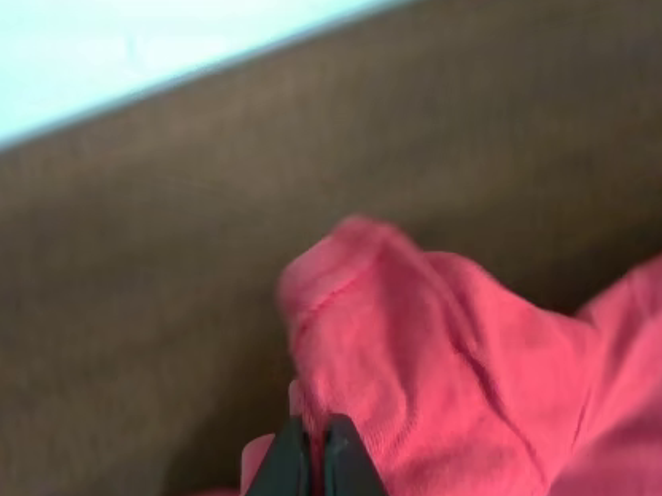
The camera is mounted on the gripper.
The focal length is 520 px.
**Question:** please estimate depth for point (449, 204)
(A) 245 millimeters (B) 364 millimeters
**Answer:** A

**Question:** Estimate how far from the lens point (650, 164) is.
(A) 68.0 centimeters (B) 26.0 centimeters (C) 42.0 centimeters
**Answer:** B

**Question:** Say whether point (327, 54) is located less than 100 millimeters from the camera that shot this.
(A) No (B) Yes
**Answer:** A

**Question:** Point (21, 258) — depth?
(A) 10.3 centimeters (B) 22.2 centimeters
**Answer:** B

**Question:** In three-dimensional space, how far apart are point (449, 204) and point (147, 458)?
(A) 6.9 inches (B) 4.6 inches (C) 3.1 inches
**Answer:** A

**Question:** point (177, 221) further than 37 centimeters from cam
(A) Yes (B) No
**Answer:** B

